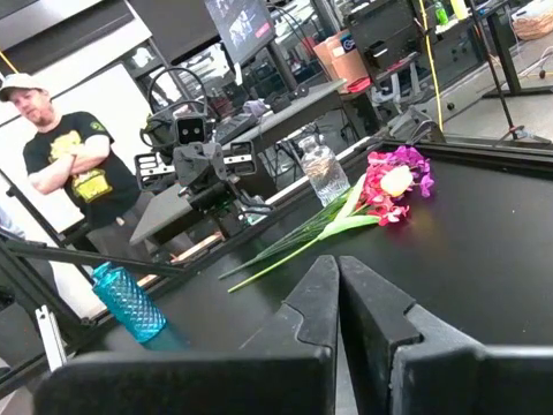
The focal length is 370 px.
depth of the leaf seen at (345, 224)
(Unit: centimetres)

55.3

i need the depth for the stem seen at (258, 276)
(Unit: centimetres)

58.7

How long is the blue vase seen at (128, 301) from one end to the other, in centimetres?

13.6

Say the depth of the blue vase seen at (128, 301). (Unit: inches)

21.9

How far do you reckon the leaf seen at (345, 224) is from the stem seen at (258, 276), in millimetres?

160

